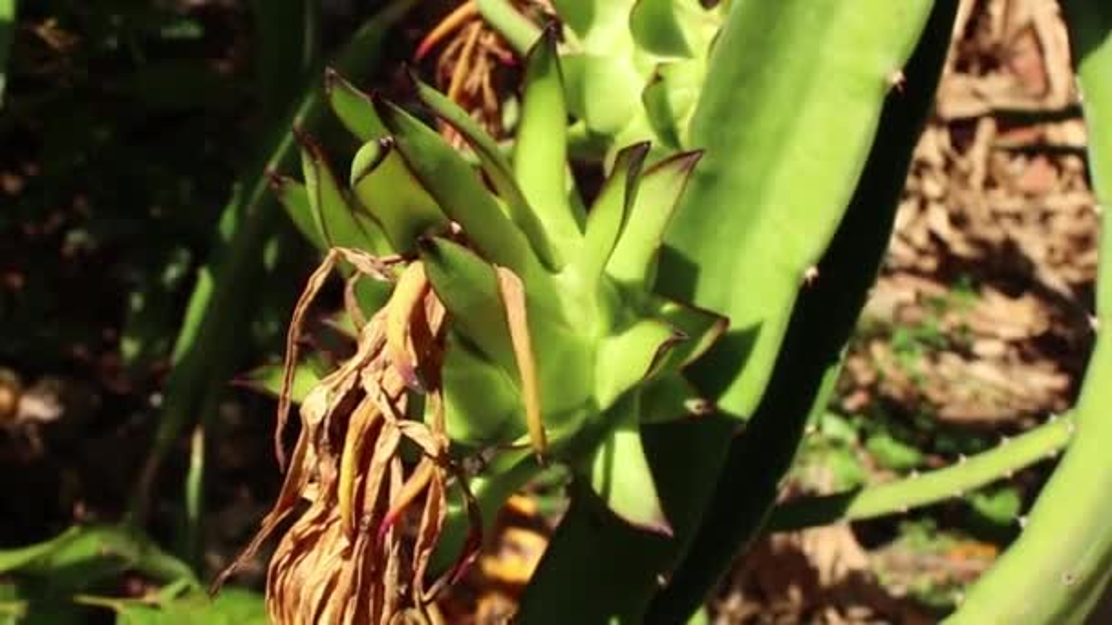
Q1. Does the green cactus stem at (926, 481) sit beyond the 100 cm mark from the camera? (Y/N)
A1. N

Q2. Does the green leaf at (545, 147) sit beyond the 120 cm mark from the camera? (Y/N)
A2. N

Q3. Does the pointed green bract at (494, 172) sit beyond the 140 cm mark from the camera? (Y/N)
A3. N

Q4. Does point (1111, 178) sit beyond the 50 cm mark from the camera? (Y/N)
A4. Y

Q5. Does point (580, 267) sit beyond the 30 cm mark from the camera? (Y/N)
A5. Y

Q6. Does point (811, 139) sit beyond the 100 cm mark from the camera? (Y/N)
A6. N

